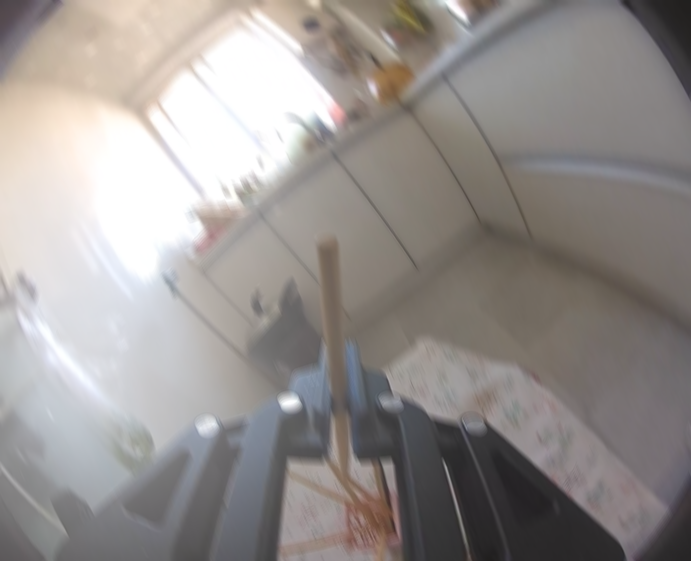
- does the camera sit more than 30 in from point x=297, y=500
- no
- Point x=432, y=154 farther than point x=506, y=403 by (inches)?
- 27.9 in
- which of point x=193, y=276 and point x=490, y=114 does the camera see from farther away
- point x=193, y=276
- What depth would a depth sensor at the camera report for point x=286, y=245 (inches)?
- 44.7 in
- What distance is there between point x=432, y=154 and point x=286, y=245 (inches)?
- 30.4 in
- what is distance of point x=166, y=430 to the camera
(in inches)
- 19.5 in
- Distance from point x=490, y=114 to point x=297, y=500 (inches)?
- 41.9 in
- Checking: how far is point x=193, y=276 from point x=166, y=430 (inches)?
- 29.0 in
